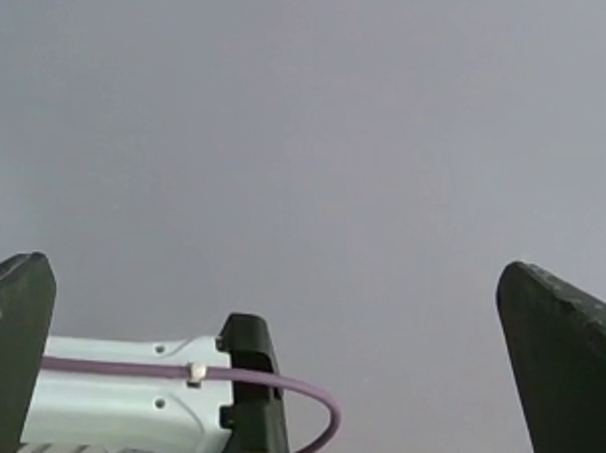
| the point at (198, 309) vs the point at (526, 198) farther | The point at (198, 309). |
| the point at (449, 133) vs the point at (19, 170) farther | The point at (19, 170). |
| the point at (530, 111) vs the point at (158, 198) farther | The point at (158, 198). |
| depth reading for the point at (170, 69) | 873 millimetres. |
